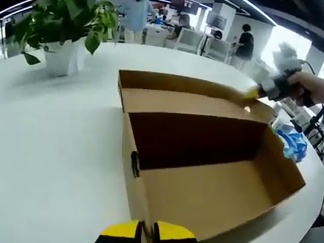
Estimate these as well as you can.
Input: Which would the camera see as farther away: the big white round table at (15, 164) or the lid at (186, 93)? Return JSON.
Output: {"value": "lid"}
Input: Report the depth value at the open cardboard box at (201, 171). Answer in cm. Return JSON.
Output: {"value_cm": 25}
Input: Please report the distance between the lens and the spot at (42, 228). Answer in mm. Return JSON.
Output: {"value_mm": 119}
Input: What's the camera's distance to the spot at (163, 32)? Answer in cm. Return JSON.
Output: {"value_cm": 270}
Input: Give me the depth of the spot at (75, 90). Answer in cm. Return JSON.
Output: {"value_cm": 37}
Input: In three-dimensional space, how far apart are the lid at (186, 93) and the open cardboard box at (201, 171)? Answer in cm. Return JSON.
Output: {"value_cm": 19}
